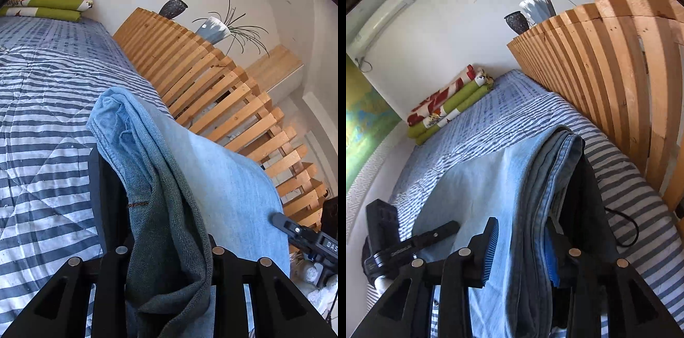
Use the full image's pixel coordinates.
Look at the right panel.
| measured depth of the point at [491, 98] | 958 millimeters |
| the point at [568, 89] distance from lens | 426 millimeters |
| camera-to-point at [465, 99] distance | 1123 millimeters |
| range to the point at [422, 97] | 1387 millimeters |
